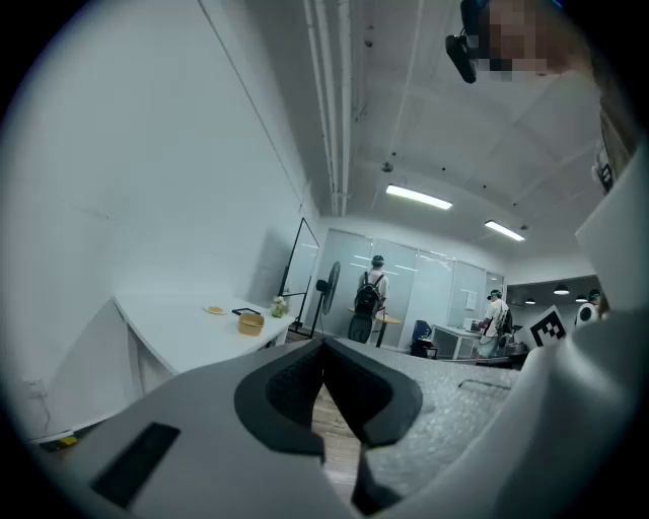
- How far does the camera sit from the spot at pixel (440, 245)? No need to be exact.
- 3.4m
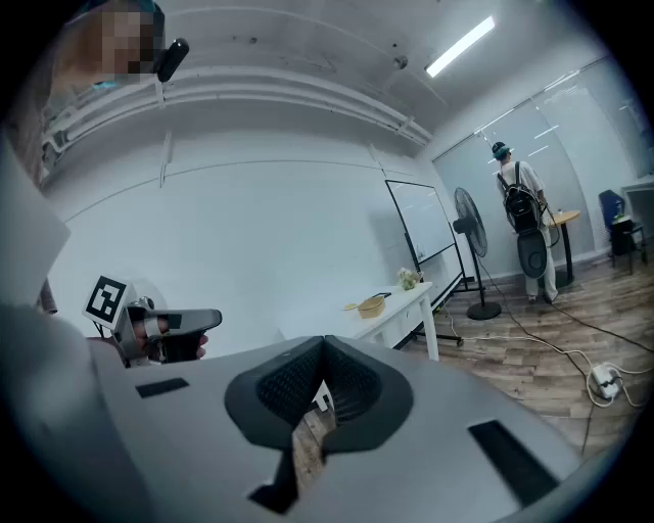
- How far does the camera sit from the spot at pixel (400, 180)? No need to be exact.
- 2.2m
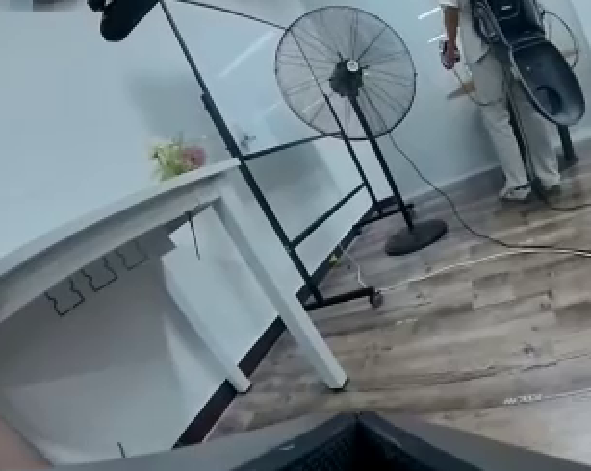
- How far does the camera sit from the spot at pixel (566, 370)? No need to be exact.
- 0.4m
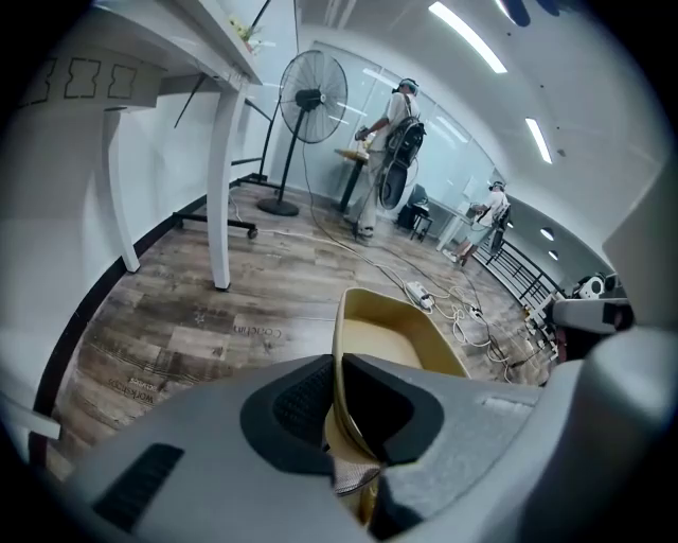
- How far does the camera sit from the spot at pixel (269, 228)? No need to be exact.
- 1.1m
